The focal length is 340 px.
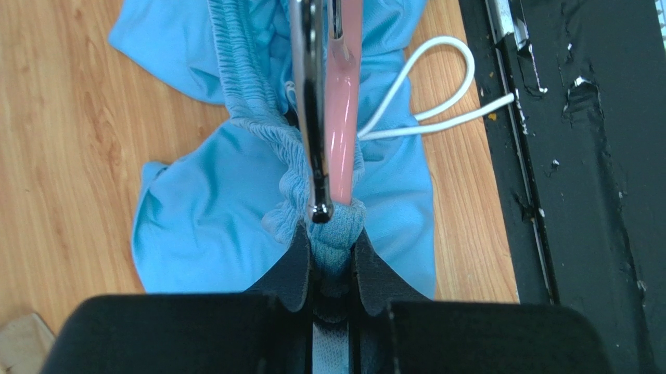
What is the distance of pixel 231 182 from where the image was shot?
320 millimetres

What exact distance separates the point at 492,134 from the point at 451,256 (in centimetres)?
11.6

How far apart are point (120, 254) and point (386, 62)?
0.326 m

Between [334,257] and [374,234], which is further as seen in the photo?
[374,234]

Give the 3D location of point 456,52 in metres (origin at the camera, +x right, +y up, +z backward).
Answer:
(0.106, 0.122, -0.298)

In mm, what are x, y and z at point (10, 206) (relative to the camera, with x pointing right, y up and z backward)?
(-356, -18, -364)

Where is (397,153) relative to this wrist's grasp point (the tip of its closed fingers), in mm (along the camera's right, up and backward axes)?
(53, 51, -146)

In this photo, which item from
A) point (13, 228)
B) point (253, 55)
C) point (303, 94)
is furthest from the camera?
point (13, 228)

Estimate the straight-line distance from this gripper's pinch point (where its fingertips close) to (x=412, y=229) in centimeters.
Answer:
15.1

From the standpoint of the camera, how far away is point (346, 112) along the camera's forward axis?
0.376 ft

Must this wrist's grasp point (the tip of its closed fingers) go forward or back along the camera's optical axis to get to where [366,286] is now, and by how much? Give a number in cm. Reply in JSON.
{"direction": "back", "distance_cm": 6.7}

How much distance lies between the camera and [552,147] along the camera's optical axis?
0.947 ft

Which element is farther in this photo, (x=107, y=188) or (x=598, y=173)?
(x=107, y=188)

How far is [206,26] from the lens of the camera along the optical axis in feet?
1.026

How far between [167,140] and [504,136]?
0.322 meters

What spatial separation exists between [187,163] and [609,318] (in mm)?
391

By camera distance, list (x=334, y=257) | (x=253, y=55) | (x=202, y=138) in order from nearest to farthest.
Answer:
1. (x=334, y=257)
2. (x=253, y=55)
3. (x=202, y=138)

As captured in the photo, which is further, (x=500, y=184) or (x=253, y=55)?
(x=500, y=184)

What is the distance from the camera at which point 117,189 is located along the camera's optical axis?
0.346 metres

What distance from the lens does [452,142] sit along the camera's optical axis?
0.301 meters

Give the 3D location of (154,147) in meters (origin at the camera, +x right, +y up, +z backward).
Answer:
(-0.185, 0.044, -0.339)

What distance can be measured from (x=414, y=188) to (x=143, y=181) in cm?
25.4

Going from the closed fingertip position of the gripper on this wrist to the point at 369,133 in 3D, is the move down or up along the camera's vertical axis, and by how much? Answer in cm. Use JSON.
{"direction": "up", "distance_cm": 6.8}

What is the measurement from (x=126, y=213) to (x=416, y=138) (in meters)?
0.300

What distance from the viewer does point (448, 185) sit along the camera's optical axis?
0.303m

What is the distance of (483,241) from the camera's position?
0.300 meters

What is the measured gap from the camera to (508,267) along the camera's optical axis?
29.8 cm
